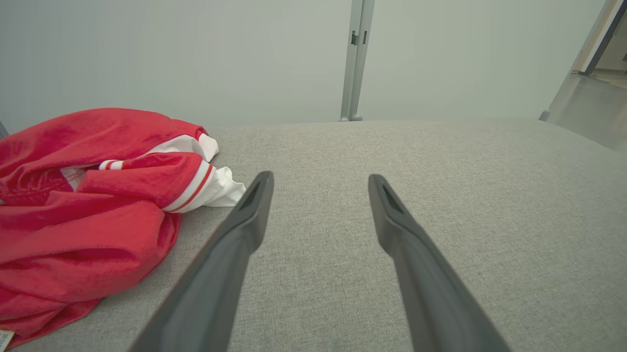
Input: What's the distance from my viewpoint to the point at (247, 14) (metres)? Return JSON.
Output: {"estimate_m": 0.558}
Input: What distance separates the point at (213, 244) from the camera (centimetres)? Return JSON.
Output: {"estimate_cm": 6.9}
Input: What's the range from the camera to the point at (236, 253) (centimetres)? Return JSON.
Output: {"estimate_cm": 7.0}
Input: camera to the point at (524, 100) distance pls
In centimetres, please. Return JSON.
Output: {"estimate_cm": 89.5}
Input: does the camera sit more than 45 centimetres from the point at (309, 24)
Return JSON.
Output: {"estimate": true}
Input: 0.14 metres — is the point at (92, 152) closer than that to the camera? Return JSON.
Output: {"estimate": false}
